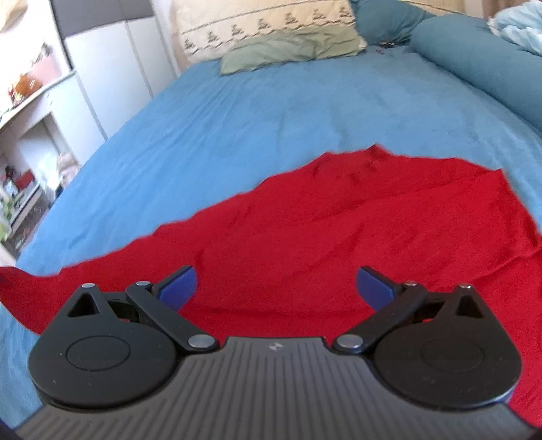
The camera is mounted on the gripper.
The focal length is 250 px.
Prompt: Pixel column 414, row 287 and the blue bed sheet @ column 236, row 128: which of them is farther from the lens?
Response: blue bed sheet @ column 236, row 128

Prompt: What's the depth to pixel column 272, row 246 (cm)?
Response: 28.2

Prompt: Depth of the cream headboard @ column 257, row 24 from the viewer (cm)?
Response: 107.0

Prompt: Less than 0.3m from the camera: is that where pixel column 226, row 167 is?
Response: nope

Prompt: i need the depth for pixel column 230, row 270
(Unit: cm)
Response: 27.0

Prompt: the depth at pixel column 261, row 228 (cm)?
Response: 30.9

